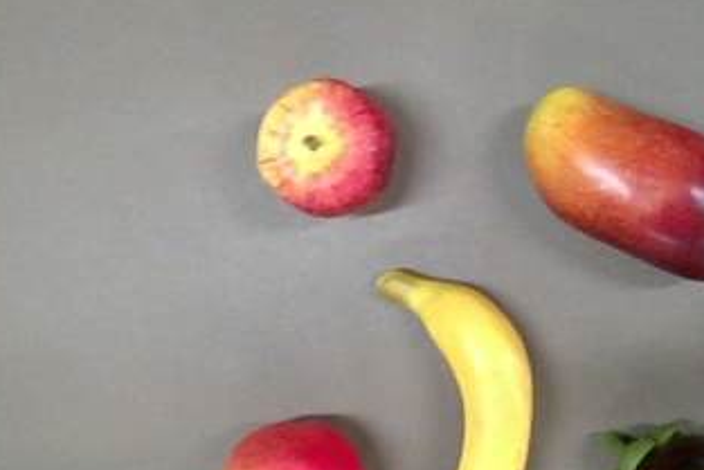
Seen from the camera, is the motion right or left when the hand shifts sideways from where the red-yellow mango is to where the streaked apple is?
left
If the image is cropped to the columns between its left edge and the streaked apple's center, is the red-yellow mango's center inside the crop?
no
